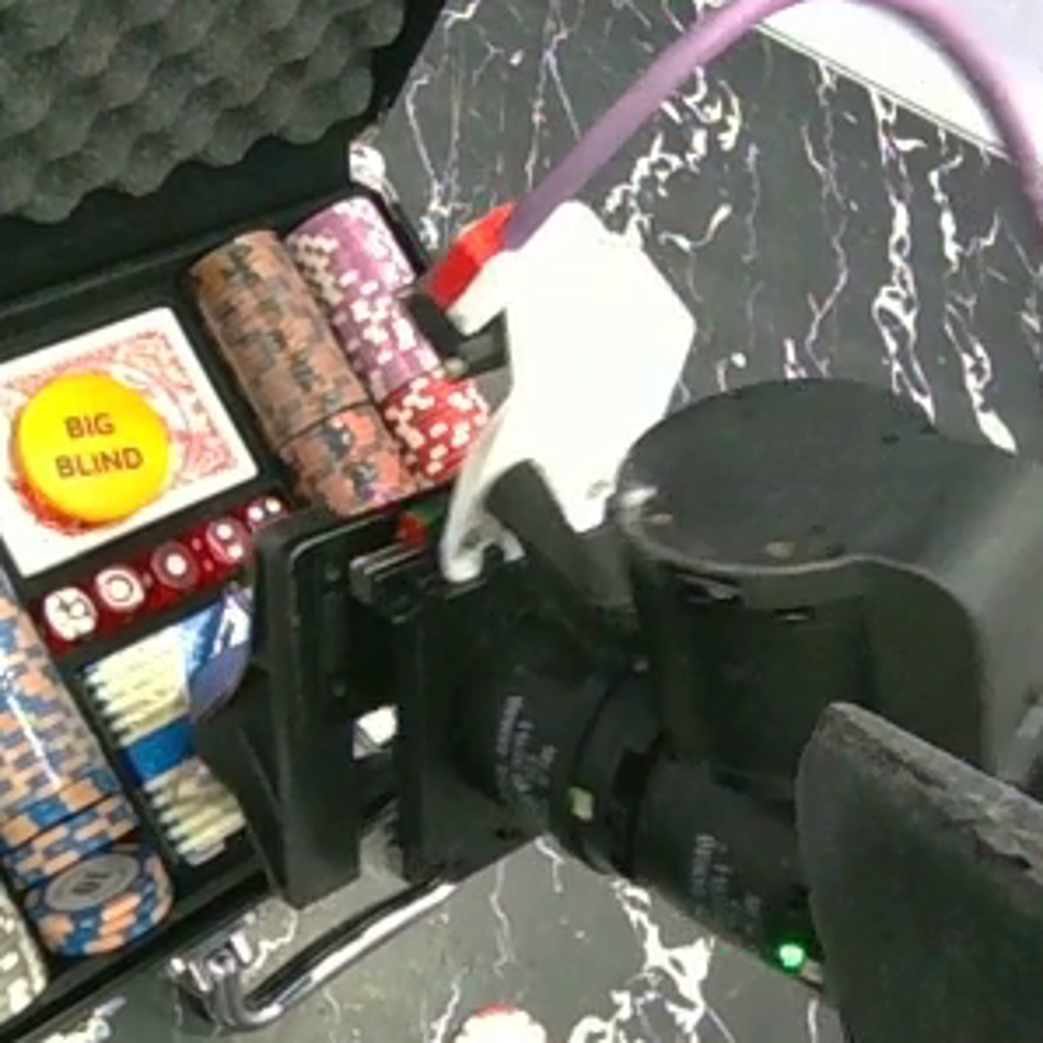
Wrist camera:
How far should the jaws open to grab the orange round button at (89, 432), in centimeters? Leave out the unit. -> 5.0
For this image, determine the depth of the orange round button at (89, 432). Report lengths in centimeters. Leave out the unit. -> 47.0
